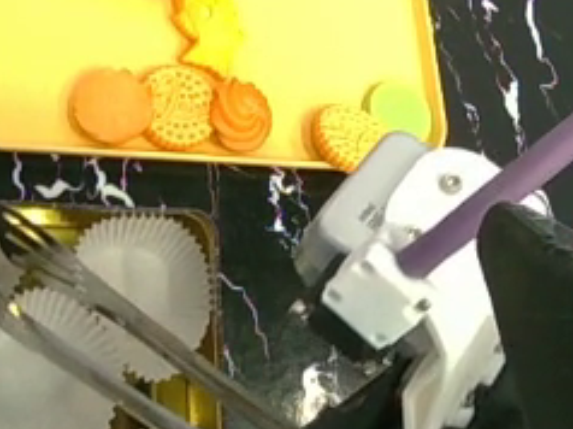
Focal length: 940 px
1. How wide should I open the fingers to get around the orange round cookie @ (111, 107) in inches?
1.7
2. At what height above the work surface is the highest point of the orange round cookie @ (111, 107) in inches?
0.9
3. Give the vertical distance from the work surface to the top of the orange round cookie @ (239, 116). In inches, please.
0.9
